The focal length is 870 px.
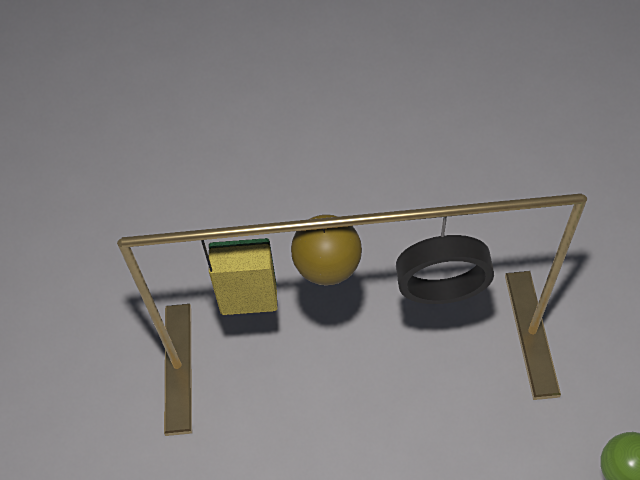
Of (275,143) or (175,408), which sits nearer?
(175,408)

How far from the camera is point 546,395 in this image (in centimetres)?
96.6

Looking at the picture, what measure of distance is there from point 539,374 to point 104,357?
0.503 m

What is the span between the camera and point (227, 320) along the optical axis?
104.4 centimetres

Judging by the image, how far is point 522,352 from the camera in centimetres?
100.2

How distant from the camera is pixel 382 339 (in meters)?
1.022

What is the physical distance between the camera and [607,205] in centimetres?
110.8

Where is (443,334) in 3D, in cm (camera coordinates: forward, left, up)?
(102.2, -14.5, -11.1)

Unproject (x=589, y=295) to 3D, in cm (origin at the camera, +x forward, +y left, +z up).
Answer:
(104.1, -32.3, -6.6)

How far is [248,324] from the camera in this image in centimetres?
104.0

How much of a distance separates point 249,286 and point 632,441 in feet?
1.380

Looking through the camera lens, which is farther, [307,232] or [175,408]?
[175,408]

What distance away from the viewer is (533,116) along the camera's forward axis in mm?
1189

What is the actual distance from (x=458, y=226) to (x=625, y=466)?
0.358 meters

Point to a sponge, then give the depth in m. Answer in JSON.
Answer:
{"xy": [243, 276], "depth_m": 0.839}

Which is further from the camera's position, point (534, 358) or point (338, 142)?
point (338, 142)

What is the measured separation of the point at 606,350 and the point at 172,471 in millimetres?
510

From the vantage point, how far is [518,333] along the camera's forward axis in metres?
1.013
